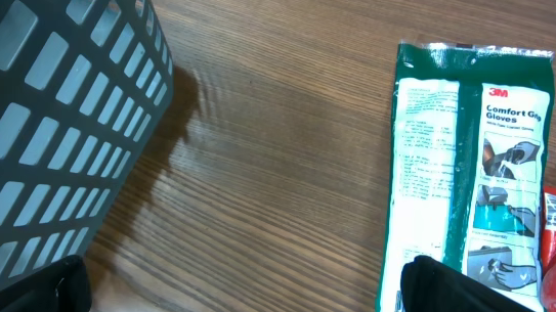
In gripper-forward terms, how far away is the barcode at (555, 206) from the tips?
0.165 meters.
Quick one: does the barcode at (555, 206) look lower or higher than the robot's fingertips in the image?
In the image, the barcode at (555, 206) appears higher than the robot's fingertips.
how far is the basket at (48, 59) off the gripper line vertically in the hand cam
Move 0.045 meters up.
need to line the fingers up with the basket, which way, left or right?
Left.
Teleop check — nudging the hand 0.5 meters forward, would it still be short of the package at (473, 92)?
No.
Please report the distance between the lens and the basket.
Close to 0.152 meters.
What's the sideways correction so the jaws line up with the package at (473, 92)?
Should be 0.205 meters to the right.
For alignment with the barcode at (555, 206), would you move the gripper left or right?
The answer is right.
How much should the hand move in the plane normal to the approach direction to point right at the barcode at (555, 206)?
It's 0.262 meters to the right and 0.090 meters down.
